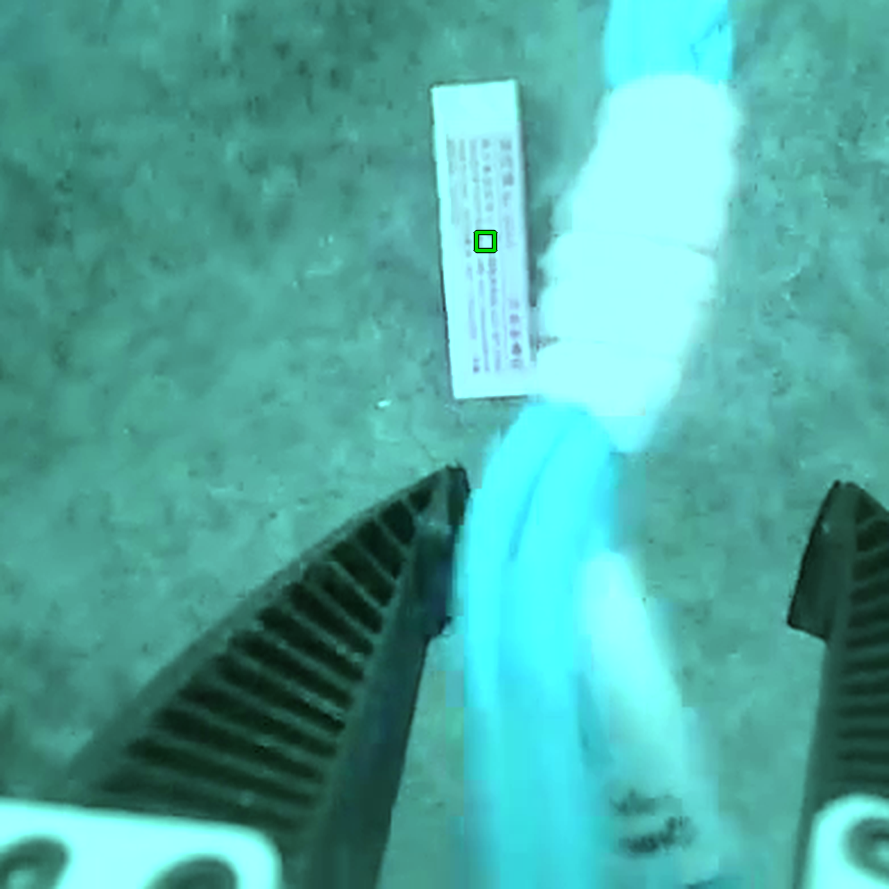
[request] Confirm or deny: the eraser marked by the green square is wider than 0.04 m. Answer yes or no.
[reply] no
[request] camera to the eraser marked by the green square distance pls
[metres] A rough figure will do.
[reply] 0.19
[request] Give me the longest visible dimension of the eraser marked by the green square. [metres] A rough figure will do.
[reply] 0.06
